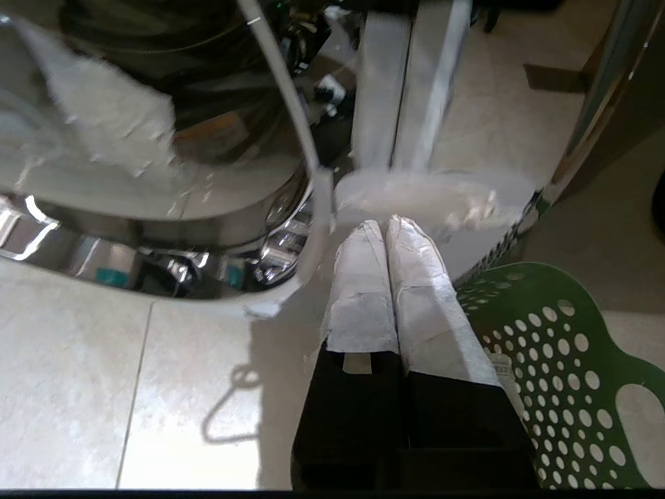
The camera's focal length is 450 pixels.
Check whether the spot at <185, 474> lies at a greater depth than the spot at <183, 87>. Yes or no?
yes
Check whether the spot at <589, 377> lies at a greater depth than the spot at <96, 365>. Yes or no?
no
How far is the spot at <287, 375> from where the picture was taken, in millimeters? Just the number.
711
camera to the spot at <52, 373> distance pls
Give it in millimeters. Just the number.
677
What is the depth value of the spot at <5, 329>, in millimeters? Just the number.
691
